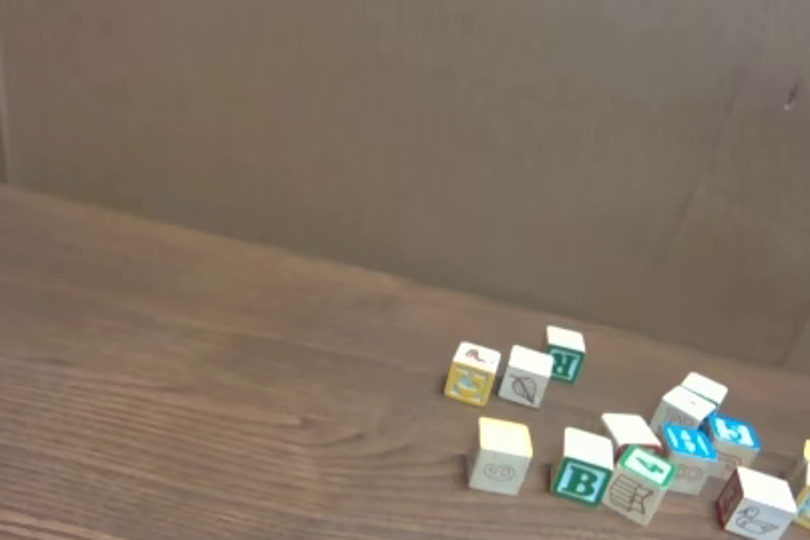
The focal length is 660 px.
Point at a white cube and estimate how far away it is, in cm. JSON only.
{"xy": [525, 380], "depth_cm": 46.0}
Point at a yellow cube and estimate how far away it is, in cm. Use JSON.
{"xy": [477, 362], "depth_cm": 45.1}
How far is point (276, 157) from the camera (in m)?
0.618
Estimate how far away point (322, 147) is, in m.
0.605
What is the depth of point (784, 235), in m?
0.571
